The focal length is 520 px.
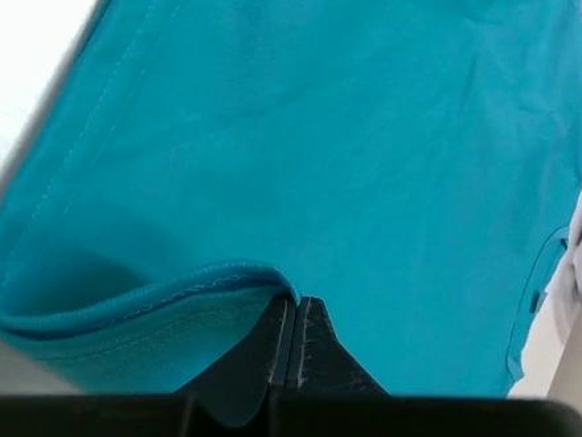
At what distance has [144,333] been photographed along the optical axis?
0.162m

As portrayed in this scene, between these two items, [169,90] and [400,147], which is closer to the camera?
[169,90]

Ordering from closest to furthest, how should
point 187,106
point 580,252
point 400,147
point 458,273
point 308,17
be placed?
point 187,106 → point 308,17 → point 400,147 → point 458,273 → point 580,252

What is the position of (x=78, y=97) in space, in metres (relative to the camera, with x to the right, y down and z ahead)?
(-0.057, -0.032, 0.144)

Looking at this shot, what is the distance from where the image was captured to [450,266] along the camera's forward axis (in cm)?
35.4

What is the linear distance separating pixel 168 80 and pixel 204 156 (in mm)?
28

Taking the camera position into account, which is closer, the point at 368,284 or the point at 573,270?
the point at 368,284

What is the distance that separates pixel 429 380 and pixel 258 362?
1.058 feet

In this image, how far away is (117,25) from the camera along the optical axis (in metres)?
0.148

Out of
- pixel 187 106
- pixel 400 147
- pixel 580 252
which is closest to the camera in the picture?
pixel 187 106

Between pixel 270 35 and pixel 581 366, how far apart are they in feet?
2.817

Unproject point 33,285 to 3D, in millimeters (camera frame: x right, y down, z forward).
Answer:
(-71, 18, 145)

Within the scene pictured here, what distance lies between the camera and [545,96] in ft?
1.324

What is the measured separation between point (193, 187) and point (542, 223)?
417 millimetres

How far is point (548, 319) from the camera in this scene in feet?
2.176

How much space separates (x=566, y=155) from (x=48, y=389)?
0.502 meters

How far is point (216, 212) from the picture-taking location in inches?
7.41

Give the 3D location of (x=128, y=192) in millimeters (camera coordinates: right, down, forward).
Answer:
(-49, -8, 161)

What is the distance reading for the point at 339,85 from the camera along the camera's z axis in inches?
8.79

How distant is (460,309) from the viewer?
0.390m

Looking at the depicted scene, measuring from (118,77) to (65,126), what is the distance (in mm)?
21

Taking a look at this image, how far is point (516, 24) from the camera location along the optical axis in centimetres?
33.7

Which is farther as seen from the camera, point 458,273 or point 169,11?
point 458,273
